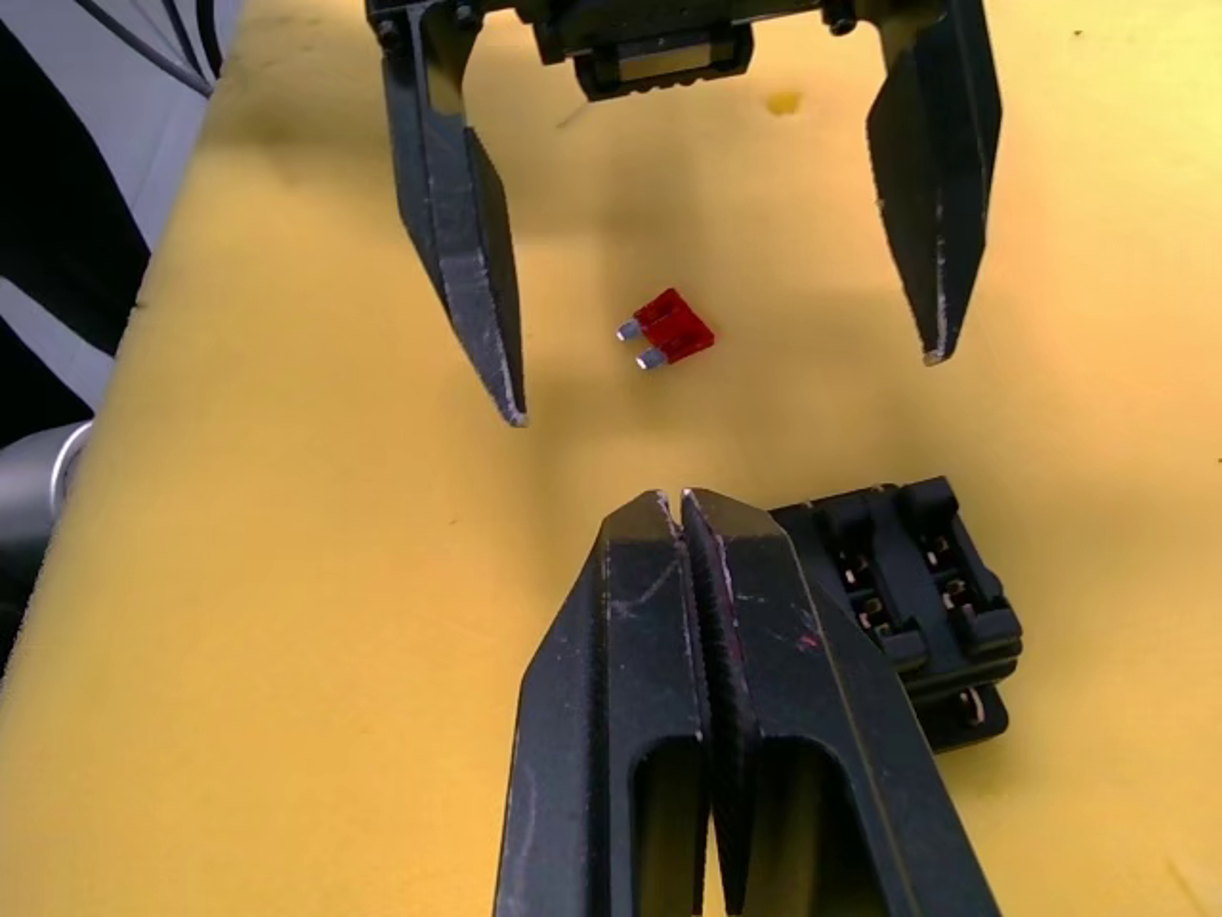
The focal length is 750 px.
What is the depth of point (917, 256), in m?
0.13
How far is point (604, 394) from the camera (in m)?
0.17
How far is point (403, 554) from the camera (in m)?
0.15
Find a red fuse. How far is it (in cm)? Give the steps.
Pixel: (669, 323)
Edge pixels: (643, 306), (683, 358)
Apparent size = √((683 − 643)² + (358 − 306)²) = 66 px
Actual size ≈ 1.7 cm
Distance = focal length × actual size / apparent size = 750 × 1.7 / 66 = 19.3 cm
